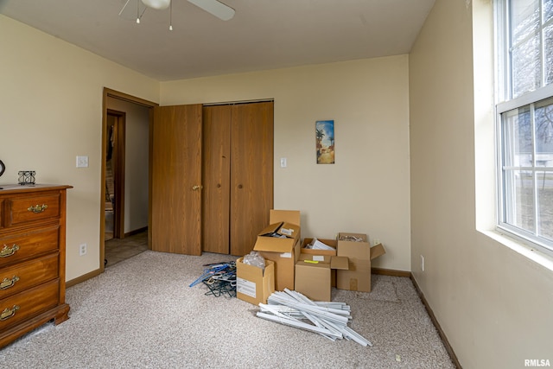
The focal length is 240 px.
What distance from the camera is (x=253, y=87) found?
3137 mm

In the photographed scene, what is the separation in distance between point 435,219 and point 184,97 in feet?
11.1

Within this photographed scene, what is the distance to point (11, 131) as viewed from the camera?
2.02 metres

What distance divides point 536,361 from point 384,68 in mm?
2697

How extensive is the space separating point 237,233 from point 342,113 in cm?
204

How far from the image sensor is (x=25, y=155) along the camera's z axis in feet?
6.89

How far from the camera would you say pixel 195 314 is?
6.35 ft

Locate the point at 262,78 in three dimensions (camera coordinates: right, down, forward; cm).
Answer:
(-19, -138, 311)

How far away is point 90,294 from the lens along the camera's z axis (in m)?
2.26

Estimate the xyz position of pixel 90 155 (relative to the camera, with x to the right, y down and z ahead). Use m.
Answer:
(-2.05, -0.31, 2.62)

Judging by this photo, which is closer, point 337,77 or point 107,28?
point 107,28

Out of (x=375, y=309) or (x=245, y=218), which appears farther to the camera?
(x=245, y=218)

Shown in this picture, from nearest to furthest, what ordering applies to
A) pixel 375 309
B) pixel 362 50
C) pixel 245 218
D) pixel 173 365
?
pixel 173 365 < pixel 375 309 < pixel 362 50 < pixel 245 218

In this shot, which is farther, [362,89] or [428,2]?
[362,89]

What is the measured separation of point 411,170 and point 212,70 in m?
2.69

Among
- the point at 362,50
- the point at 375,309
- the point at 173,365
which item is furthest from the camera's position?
the point at 362,50

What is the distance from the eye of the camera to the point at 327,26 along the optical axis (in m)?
2.11

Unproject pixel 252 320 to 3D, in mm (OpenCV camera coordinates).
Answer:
(-185, 1058, 1858)

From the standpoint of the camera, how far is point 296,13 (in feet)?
6.32

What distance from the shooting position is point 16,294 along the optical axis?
62.7 inches

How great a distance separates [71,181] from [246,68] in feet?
7.62

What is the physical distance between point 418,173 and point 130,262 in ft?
11.5

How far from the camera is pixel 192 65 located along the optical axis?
116 inches
